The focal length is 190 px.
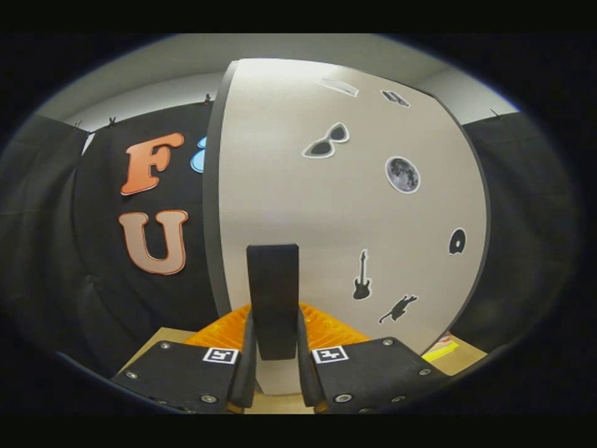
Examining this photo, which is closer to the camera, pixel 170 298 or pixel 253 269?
pixel 253 269

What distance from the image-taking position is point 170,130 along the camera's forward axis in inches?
20.25

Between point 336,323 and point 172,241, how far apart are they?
26.17 inches

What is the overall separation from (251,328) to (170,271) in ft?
2.205

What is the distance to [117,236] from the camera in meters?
0.457

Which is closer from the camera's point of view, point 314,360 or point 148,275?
point 314,360

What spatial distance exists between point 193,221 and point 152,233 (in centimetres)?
17.8

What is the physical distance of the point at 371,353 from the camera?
0.061m

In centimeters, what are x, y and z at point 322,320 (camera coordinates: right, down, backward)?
(1.9, 7.5, -11.3)

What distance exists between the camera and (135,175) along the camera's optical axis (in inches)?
18.57

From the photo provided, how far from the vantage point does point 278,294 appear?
0.123 meters

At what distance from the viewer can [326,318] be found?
11.6 cm

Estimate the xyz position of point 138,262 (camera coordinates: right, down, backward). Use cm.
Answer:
(-62.3, 16.1, -51.5)

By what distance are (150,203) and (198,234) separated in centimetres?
24.3

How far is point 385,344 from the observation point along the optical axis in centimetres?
6.6

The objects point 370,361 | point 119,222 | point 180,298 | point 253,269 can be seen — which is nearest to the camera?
point 370,361

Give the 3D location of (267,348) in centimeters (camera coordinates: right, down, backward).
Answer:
(-2.2, 11.8, -12.3)

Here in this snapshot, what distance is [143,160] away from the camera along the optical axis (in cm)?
47.7

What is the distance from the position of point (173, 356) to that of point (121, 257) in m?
0.774

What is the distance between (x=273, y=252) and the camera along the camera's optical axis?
123 mm

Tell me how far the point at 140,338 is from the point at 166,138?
3.609 feet

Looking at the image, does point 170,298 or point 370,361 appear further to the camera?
point 170,298

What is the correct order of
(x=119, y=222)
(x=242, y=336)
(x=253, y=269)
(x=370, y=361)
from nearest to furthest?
1. (x=370, y=361)
2. (x=242, y=336)
3. (x=253, y=269)
4. (x=119, y=222)
